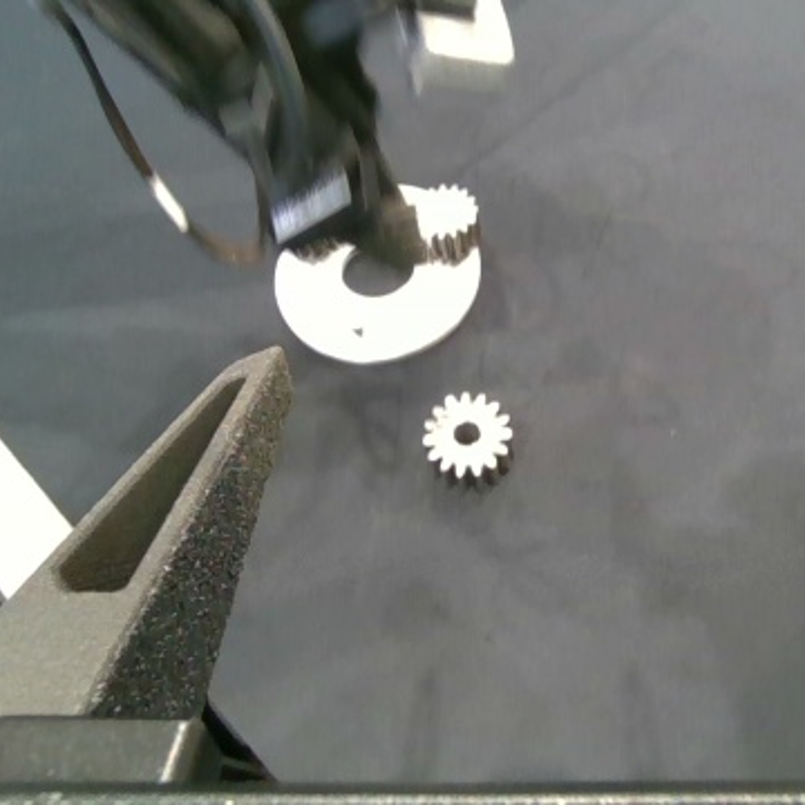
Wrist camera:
For my lab report, what is the width of the smaller gear at <470, 425>, in mm? Leave out the unit.
Answer:
50
How far is it from the white disc at <361, 327> over to the smaller gear at <470, 425>, in mm? Leave out the unit.
Answer:
102
Work out how far the white disc at <361, 327> is from the camera's viewpoint. Use mm. Leave out the unit.
Answer:
469
